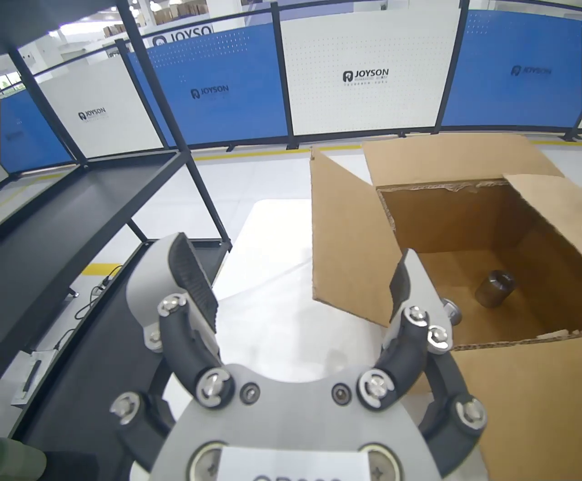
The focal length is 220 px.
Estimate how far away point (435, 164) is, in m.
0.338
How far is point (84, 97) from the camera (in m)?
1.981
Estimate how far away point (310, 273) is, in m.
0.425
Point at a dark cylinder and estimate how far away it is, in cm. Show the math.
Pixel: (495, 289)
Opposite edges: (480, 304), (509, 274)
Apparent size = √((509 - 480)² + (304 - 274)²) = 42 px
Real size ≈ 6.3 cm
Depth = focal length × real size / apparent size = 220 × 6.3 / 42 = 33.0 cm
